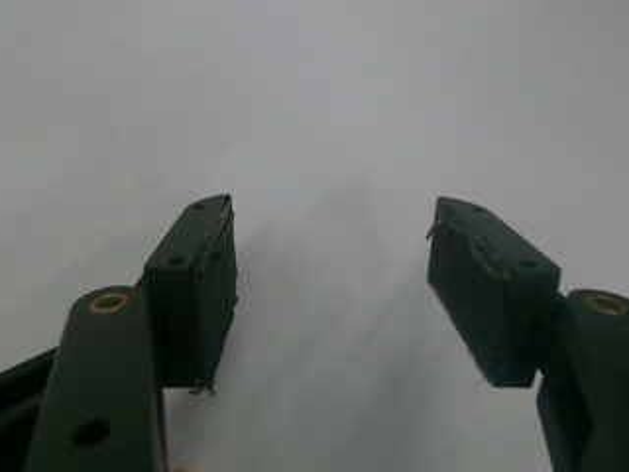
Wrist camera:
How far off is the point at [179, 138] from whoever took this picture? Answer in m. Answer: 0.133 m.
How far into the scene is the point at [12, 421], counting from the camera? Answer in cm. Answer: 6.0 cm.
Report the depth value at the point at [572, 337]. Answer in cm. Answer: 6.6 cm.
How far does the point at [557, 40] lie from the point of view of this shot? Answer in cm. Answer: 17.2 cm.
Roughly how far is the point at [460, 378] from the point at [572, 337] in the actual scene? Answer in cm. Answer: 6.5 cm.
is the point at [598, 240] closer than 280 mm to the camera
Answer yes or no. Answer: Yes.
